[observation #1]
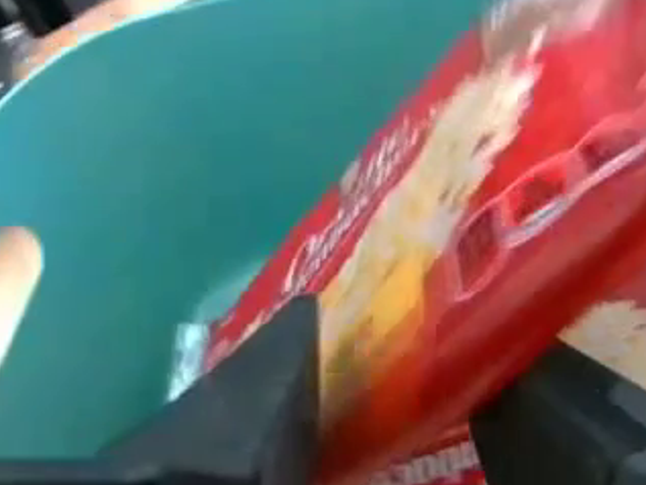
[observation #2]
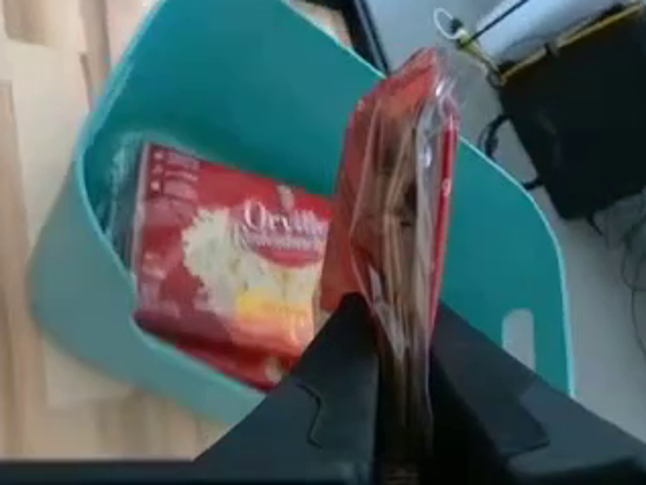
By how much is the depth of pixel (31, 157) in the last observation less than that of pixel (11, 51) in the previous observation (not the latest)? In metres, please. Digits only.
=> 0.133
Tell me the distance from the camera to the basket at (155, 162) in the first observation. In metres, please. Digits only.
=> 0.248
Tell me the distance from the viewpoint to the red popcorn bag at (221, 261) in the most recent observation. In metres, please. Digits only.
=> 0.323
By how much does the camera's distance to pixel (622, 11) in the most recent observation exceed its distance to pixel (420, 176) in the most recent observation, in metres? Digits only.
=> 1.989
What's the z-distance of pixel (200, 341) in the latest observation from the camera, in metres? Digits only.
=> 0.296
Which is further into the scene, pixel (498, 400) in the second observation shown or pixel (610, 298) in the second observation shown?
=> pixel (610, 298) in the second observation shown
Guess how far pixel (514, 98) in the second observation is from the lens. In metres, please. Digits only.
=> 2.349
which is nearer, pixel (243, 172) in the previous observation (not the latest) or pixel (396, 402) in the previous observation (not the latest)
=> pixel (396, 402) in the previous observation (not the latest)
